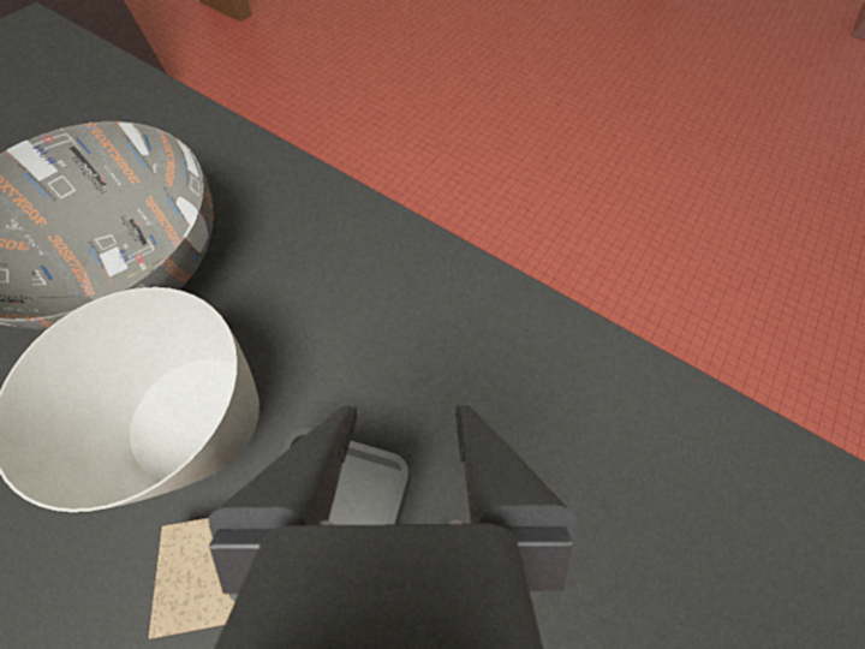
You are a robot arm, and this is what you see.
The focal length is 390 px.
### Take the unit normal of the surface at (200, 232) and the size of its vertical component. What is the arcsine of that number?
11 deg.

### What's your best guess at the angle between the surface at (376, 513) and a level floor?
0 deg.

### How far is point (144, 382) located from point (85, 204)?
260 millimetres.

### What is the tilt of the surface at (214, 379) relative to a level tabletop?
0 deg.

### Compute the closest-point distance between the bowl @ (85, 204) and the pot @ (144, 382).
10 millimetres.

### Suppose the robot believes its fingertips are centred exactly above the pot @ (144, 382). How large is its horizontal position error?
234 millimetres.

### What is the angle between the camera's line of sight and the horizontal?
64 deg.

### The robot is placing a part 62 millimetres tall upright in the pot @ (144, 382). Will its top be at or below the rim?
Yep.

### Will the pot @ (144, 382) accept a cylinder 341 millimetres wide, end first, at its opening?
Nope.

